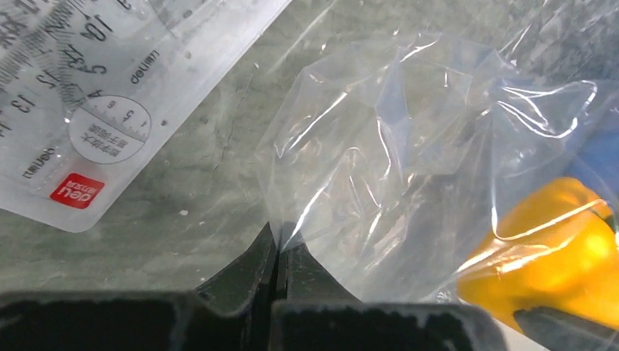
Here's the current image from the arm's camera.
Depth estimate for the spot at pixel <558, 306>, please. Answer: 0.160 m.
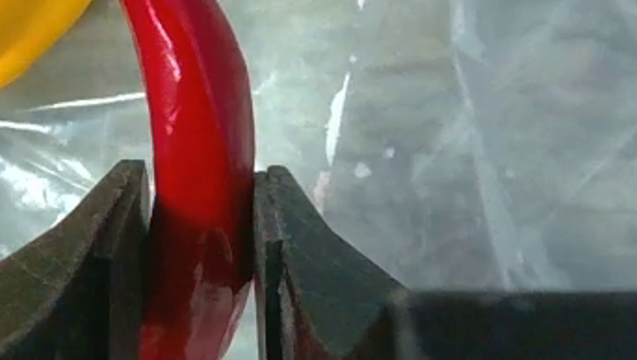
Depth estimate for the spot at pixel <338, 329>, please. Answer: 0.075 m.
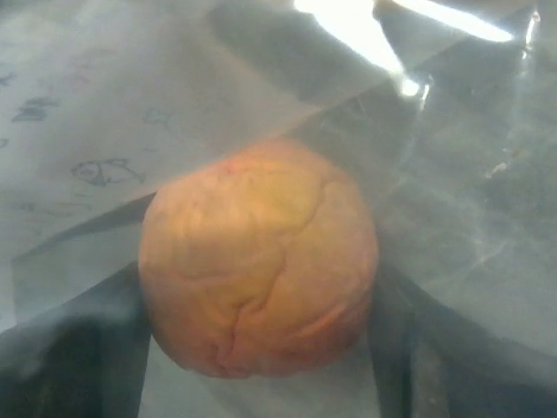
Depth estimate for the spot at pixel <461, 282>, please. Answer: 0.147 m.
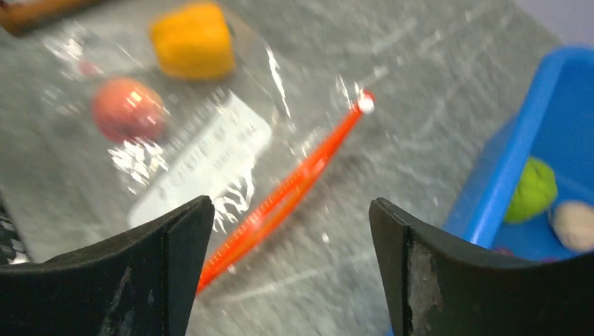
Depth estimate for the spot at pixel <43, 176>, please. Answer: 0.296 m.
